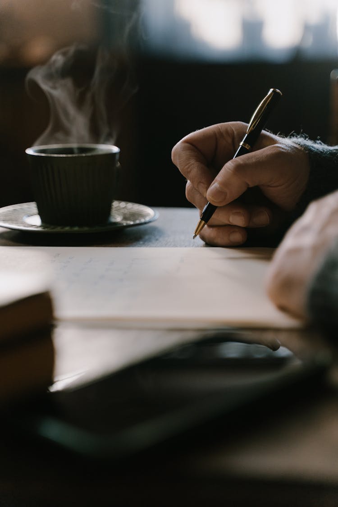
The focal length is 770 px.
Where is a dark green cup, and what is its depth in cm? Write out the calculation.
Location: (74, 182)
Edges: (32, 177), (116, 187)
Span in the image = √((116 − 32)² + (187 − 177)²) = 85 px
True span ≈ 7.2 cm
Distance = focal length × true span ÷ span in the image = 770 × 7.2 ÷ 85 = 65.2 cm
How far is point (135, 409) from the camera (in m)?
0.45
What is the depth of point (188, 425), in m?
0.42
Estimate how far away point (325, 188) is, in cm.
64.3
